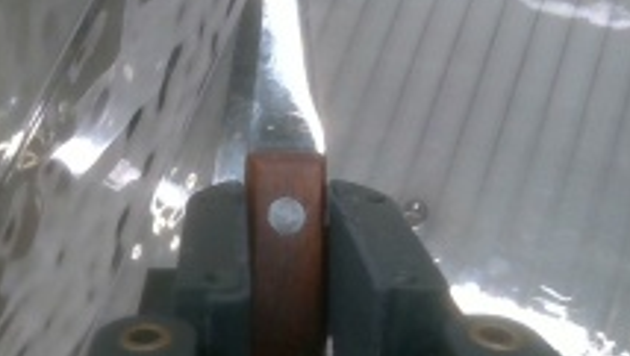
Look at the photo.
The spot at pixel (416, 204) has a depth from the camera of 8 inches.
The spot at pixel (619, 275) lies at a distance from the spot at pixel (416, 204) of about 2 inches.
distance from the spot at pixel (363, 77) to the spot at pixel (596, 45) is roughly 3 inches
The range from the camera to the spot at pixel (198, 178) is 8 inches.
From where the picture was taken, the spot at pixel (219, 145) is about 8 inches away.
